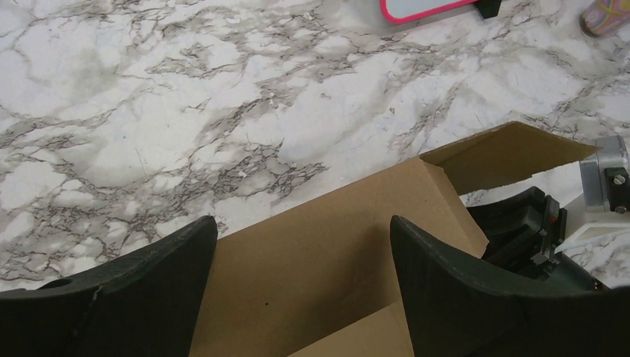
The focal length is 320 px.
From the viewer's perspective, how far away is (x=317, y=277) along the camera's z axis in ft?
0.485

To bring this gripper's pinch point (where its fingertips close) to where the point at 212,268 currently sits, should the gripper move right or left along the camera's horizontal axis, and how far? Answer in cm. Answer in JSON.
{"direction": "left", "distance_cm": 4.2}

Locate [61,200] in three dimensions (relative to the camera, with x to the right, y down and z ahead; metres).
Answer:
(-0.249, 0.018, 0.308)

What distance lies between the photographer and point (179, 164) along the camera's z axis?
33.0cm

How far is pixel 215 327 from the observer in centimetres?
14.3

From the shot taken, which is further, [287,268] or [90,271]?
[287,268]

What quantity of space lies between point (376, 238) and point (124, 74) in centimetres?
32.9

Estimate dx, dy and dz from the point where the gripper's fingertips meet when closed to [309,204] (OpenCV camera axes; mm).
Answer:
(3, -8, 10)

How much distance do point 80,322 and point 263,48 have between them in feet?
1.156

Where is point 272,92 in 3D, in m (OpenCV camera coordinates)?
(-0.051, -0.099, 0.358)

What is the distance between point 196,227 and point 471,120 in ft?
1.186

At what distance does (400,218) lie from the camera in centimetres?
13.9

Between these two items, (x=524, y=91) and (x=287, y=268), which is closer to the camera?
(x=287, y=268)

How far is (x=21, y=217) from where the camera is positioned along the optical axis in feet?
0.987

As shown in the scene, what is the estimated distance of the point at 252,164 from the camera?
0.341 metres

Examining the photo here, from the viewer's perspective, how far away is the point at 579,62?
426 millimetres

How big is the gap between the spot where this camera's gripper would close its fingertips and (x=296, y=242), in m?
0.011

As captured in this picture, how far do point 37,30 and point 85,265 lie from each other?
0.250 meters

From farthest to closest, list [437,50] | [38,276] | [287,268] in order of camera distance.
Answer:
1. [437,50]
2. [38,276]
3. [287,268]

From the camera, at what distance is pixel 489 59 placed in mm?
406

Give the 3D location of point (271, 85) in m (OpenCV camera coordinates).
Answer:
(-0.052, -0.108, 0.359)

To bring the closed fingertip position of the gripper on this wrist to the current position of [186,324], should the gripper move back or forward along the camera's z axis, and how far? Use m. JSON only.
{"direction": "back", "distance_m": 0.036}

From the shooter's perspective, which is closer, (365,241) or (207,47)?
(365,241)

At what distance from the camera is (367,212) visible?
0.517 feet

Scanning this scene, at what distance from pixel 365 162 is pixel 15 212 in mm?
347

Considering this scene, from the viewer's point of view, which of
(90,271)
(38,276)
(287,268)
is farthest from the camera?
(38,276)

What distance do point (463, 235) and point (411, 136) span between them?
0.778ft
